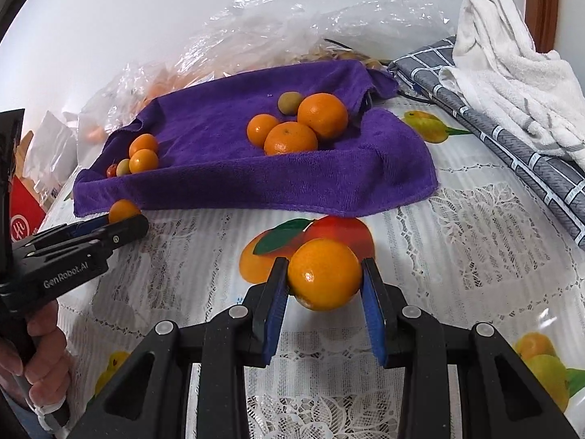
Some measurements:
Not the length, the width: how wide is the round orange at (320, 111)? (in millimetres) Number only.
42
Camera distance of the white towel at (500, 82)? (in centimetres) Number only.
17.3
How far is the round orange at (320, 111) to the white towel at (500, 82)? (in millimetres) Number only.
176
